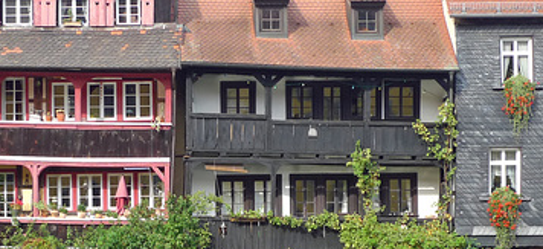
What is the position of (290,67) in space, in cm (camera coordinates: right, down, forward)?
(57, -169, 3869)

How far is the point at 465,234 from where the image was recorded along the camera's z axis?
38.9 m

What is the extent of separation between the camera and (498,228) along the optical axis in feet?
127

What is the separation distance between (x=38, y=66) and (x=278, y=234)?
8.69 m

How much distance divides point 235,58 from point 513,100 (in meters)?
8.40

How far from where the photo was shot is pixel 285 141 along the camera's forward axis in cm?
3875

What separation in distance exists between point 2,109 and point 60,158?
2854mm

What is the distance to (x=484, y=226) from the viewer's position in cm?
3898

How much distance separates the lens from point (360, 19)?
4054 centimetres

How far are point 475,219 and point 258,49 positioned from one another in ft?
27.2

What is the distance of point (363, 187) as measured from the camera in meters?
38.9

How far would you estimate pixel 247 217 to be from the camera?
38.2 meters

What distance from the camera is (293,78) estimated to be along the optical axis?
40.0 m

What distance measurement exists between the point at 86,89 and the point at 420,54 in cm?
1029

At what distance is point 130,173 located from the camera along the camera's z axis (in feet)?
130

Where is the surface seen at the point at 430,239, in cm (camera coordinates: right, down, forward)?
(461, 331, 3768)

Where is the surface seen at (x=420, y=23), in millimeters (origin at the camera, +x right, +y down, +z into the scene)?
(4682, -3173, 40940)

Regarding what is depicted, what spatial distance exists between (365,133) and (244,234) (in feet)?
15.6
